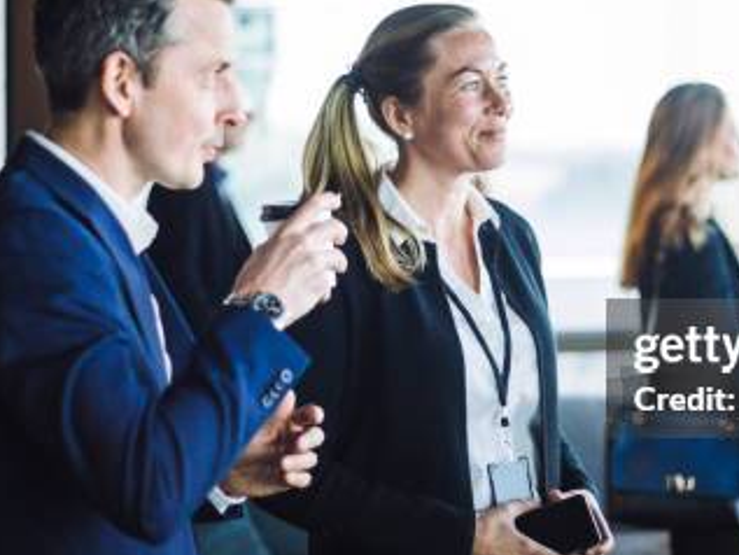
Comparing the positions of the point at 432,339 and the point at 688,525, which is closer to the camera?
the point at 432,339

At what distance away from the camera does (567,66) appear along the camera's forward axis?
9878 millimetres

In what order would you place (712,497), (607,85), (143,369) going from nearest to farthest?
(143,369) < (712,497) < (607,85)

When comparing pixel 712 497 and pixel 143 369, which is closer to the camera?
pixel 143 369

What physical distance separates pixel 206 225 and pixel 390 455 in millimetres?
1644

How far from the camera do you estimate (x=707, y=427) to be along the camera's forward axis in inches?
158

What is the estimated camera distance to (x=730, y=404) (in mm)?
4155

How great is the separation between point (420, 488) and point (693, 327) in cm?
202

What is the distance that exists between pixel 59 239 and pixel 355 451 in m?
0.82

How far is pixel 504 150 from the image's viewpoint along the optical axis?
2382 millimetres

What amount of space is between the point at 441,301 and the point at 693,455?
1928 mm

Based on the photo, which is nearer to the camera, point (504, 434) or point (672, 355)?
point (504, 434)

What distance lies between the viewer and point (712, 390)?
165 inches

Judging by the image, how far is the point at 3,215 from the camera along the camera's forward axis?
1.54 m

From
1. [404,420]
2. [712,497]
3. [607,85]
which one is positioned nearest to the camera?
[404,420]

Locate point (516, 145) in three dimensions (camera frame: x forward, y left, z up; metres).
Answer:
(10.62, -0.98, 0.88)

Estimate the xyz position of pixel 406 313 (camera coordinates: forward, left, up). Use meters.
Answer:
(2.22, -0.05, -0.05)

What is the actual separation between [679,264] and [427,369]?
79.9 inches

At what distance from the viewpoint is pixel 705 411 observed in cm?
407

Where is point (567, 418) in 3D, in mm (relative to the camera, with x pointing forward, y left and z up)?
(5671, -701, -499)

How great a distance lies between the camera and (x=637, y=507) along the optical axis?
13.2 feet

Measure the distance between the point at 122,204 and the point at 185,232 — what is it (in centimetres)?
208

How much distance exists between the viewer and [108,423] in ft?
4.77
